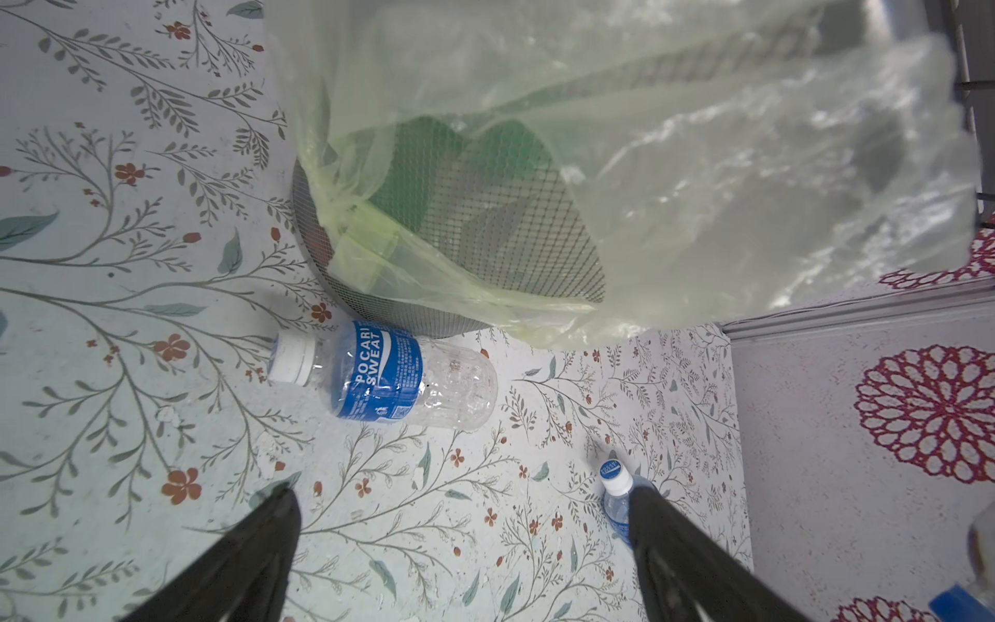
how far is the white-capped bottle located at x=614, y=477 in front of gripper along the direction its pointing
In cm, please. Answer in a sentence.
To be level with the white-capped bottle located at x=614, y=477, the gripper must still advance 19.0 centimetres.
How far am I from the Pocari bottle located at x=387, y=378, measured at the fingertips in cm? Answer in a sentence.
Distance from the claw tips to the Pocari bottle located at x=387, y=378 is estimated at 13.6 centimetres.
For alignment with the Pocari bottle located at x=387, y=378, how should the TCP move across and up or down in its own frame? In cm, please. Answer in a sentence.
In gripper coordinates, pointing the fingers straight at the Pocari bottle located at x=387, y=378 calls for a shift of 5.4 centimetres left and 4.8 centimetres down.
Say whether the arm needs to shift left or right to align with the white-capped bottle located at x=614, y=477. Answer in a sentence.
Aligning the TCP with the white-capped bottle located at x=614, y=477 requires a shift to the right.
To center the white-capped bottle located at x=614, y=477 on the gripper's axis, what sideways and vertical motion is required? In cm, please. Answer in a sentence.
To line the gripper up with the white-capped bottle located at x=614, y=477 in its own frame, it should move 15.0 centimetres right and 22.8 centimetres down.
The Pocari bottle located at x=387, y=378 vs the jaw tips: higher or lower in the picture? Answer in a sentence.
In the picture, the Pocari bottle located at x=387, y=378 appears higher than the jaw tips.
